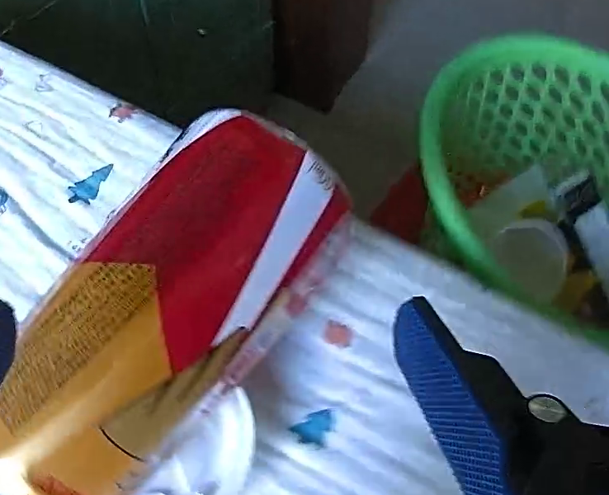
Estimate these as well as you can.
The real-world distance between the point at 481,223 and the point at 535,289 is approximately 4.2 inches.
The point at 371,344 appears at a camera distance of 8.7 inches.
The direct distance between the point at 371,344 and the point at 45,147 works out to 8.4 inches.
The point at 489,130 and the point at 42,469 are 16.5 inches apart.
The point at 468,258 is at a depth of 10.4 inches.
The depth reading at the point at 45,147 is 10.6 inches.
